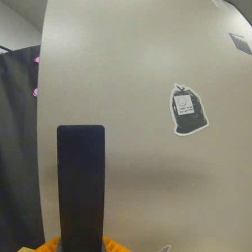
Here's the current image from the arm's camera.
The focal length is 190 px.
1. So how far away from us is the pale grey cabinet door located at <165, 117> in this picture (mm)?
186 millimeters
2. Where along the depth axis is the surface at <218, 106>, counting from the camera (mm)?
198 millimeters
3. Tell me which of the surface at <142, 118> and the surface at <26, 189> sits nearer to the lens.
the surface at <142, 118>
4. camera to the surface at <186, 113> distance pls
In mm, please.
190 millimeters
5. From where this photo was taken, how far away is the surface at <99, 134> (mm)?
124 millimeters
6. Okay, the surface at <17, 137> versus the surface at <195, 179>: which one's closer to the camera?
the surface at <195, 179>
